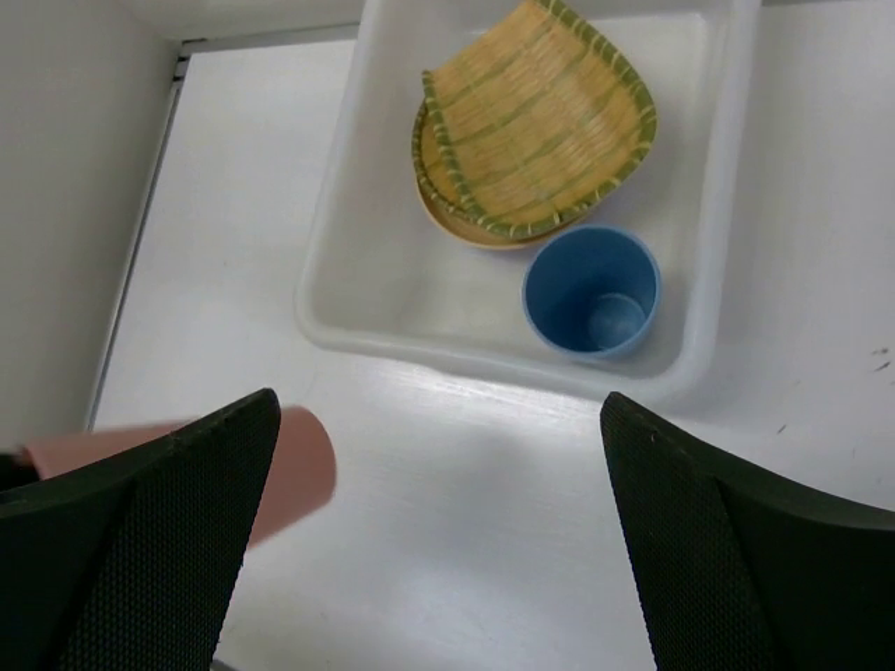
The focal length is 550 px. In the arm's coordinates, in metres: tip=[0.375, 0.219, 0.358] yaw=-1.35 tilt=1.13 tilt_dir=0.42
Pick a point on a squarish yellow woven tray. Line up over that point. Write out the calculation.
Squarish yellow woven tray: at (539, 119)
Going straight down, the gripper lands at: (614, 435)
Error right in the picture ~ -0.042 m
Error up in the picture ~ 0.271 m
Picture right, in the arm's axes = (cos(yaw), sin(yaw)) = (cos(-1.35), sin(-1.35)) = (0.219, -0.976)
Picture up, in the arm's axes = (-sin(yaw), cos(yaw)) = (0.976, 0.219)
Move = error right * picture right + error up * picture up = -0.042 * (0.219, -0.976) + 0.271 * (0.976, 0.219) = (0.255, 0.100) m
Target = tip + move = (0.375, 0.219) + (0.255, 0.100) = (0.630, 0.319) m
Length of the move = sqrt(0.255**2 + 0.100**2) = 0.274 m
Already lined up (within 0.02 m)? 0.274 >= 0.02, so no
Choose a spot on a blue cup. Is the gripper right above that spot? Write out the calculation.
Blue cup: at (592, 291)
Going straight down, the gripper lands at: (614, 435)
Error right in the picture ~ -0.008 m
Error up in the picture ~ 0.117 m
Picture right, in the arm's axes = (cos(yaw), sin(yaw)) = (cos(-1.35), sin(-1.35)) = (0.219, -0.976)
Picture up, in the arm's axes = (-sin(yaw), cos(yaw)) = (0.976, 0.219)
Move = error right * picture right + error up * picture up = -0.008 * (0.219, -0.976) + 0.117 * (0.976, 0.219) = (0.112, 0.033) m
Target = tip + move = (0.375, 0.219) + (0.112, 0.033) = (0.487, 0.252) m
Length of the move = sqrt(0.112**2 + 0.033**2) = 0.117 m
Lined up (within 0.02 m)? 0.117 >= 0.02, so no
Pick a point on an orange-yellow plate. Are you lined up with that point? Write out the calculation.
Orange-yellow plate: at (450, 224)
Going straight down, the gripper lands at: (614, 435)
Error right in the picture ~ -0.129 m
Error up in the picture ~ 0.189 m
Picture right, in the arm's axes = (cos(yaw), sin(yaw)) = (cos(-1.35), sin(-1.35)) = (0.219, -0.976)
Picture up, in the arm's axes = (-sin(yaw), cos(yaw)) = (0.976, 0.219)
Move = error right * picture right + error up * picture up = -0.129 * (0.219, -0.976) + 0.189 * (0.976, 0.219) = (0.156, 0.167) m
Target = tip + move = (0.375, 0.219) + (0.156, 0.167) = (0.531, 0.386) m
Length of the move = sqrt(0.156**2 + 0.167**2) = 0.229 m
Lined up (within 0.02 m)? 0.229 >= 0.02, so no
